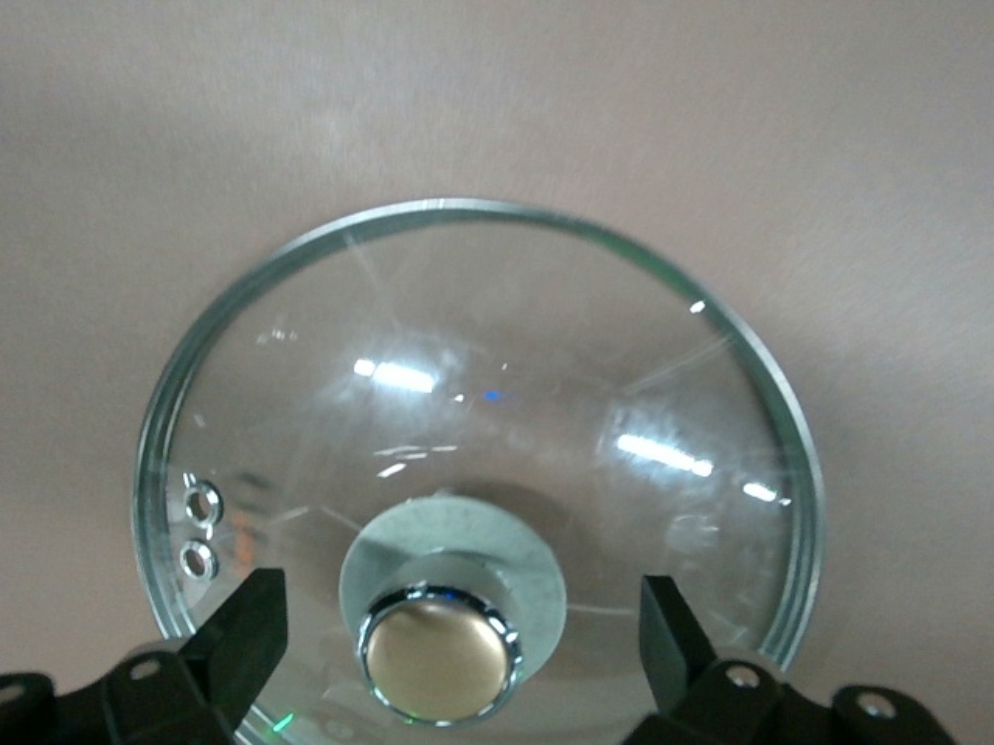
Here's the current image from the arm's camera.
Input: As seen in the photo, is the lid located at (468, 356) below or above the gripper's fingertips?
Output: The lid located at (468, 356) appears above the gripper's fingertips in the photo.
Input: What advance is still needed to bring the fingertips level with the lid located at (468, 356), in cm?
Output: The lid located at (468, 356) is 4.5 cm ahead.
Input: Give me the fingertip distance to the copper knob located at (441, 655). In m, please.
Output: Close to 0.014 m.
